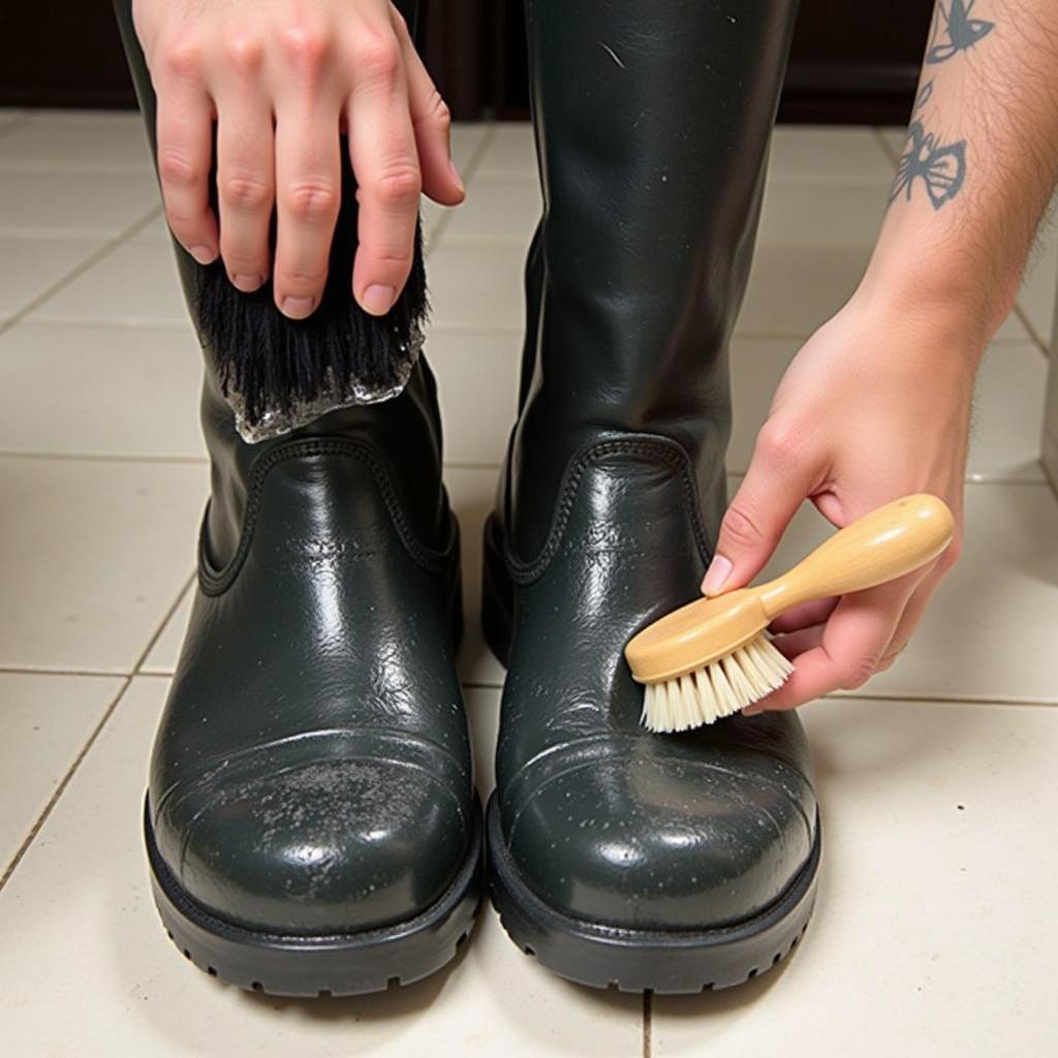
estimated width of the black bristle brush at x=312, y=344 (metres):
0.077
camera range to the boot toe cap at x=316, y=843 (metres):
0.708
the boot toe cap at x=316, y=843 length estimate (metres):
0.106
